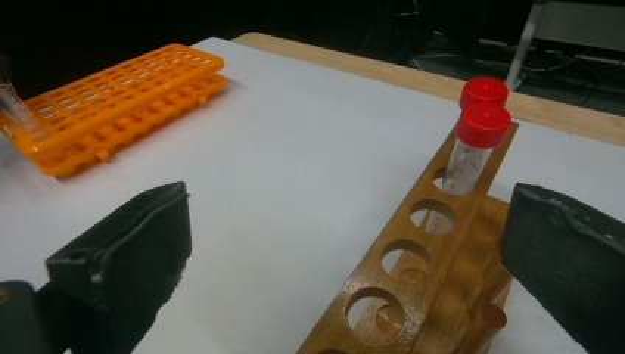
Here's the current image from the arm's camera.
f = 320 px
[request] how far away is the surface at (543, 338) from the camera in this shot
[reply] About 19 cm
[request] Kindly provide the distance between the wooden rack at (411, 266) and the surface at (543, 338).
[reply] About 8 cm
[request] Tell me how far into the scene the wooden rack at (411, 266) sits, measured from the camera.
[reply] About 22 cm
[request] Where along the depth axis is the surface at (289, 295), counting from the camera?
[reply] About 23 cm
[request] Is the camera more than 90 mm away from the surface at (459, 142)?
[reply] Yes
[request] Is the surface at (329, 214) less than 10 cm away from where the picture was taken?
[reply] No
